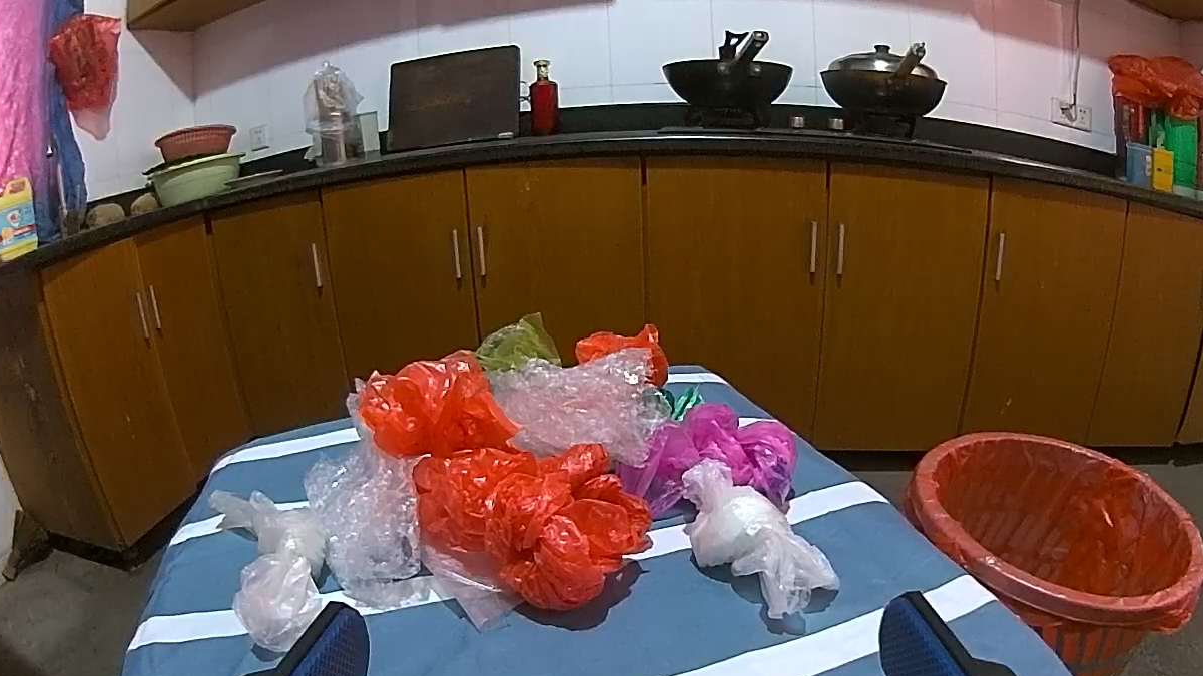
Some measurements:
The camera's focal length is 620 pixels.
the red plastic bag near (435,406)_width (centimeters): 6.2
closer: the red plastic bag near (435,406) or the bin: red plastic bag
